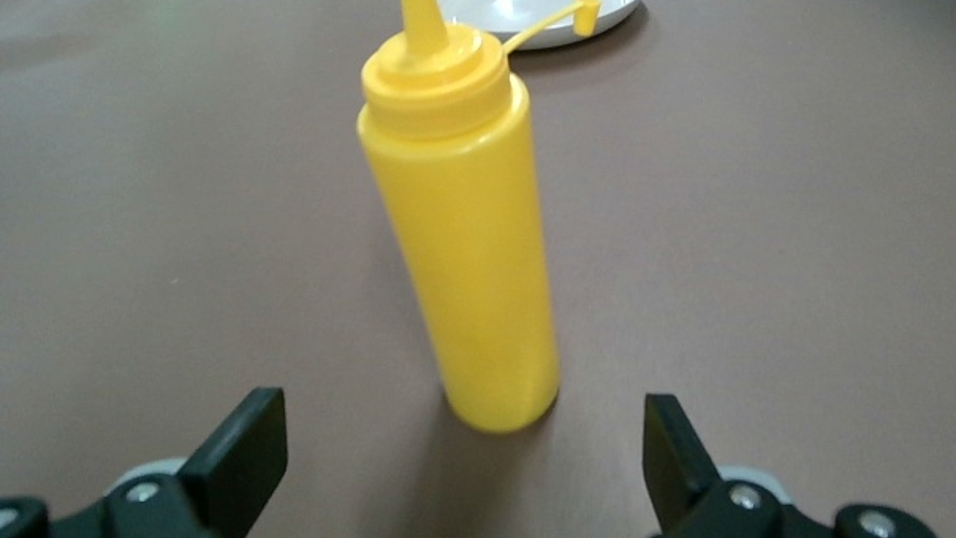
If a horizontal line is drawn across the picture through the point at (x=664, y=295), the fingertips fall below it.
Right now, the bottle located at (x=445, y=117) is 7.7 centimetres from the gripper tips.
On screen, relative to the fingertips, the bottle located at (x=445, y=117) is higher.
